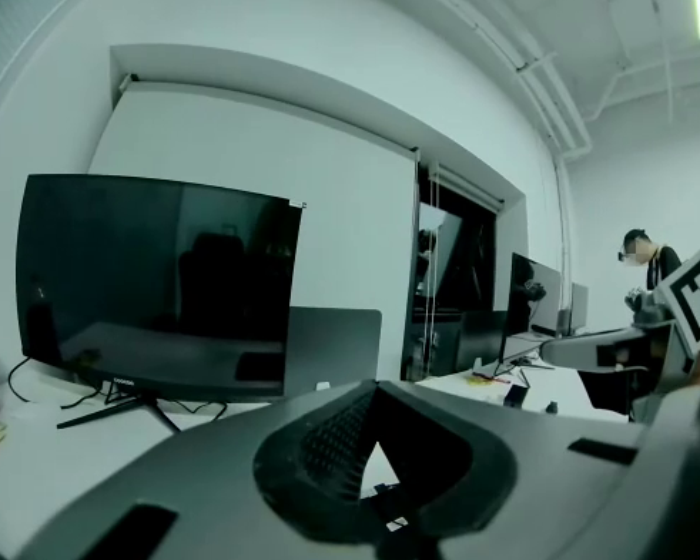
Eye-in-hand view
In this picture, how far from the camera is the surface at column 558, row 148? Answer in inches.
60.1 in
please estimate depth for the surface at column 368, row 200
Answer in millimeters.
832 mm
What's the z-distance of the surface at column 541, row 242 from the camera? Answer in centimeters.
122.8 cm
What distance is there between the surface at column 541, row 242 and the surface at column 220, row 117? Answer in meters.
2.010 m
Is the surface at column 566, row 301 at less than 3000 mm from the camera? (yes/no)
yes
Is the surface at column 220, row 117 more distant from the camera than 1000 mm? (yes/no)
no
